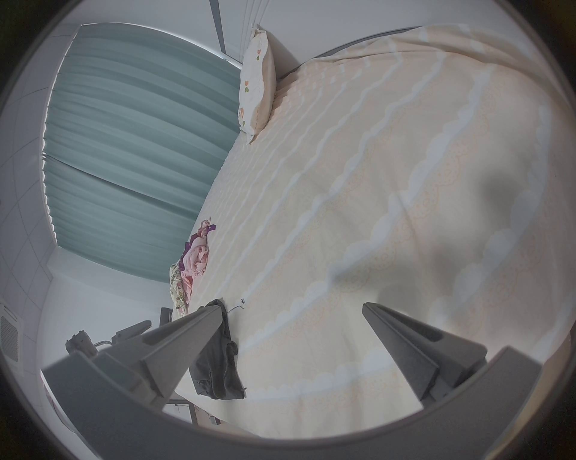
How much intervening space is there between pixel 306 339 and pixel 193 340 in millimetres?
110

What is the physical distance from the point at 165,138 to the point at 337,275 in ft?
5.81

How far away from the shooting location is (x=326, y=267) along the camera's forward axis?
14.4cm

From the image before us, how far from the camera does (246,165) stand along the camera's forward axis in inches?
19.30

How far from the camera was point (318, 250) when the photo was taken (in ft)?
0.52

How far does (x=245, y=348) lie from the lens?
202mm

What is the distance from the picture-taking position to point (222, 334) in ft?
0.81

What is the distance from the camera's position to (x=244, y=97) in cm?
46.7

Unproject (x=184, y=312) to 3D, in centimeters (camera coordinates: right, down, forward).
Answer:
(-49.5, 39.0, 60.6)

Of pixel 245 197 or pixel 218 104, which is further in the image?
pixel 218 104

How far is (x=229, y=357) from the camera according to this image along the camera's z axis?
211 mm

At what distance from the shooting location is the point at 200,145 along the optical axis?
1263 mm

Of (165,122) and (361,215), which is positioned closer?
(361,215)

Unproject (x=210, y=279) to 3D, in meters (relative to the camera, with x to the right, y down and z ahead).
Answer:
(-0.235, 0.149, 0.432)

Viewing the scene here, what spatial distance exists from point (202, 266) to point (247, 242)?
335 mm

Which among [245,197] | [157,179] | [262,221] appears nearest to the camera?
[262,221]

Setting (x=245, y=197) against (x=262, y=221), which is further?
(x=245, y=197)

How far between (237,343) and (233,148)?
3.432ft

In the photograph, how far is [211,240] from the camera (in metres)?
0.56

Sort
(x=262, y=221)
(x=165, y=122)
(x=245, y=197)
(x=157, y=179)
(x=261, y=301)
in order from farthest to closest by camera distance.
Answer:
(x=157, y=179) → (x=165, y=122) → (x=245, y=197) → (x=262, y=221) → (x=261, y=301)

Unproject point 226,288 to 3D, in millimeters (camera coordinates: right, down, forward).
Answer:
(-137, 129, 321)

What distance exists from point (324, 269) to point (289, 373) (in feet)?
0.40

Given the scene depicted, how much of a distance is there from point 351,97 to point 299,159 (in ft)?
0.44
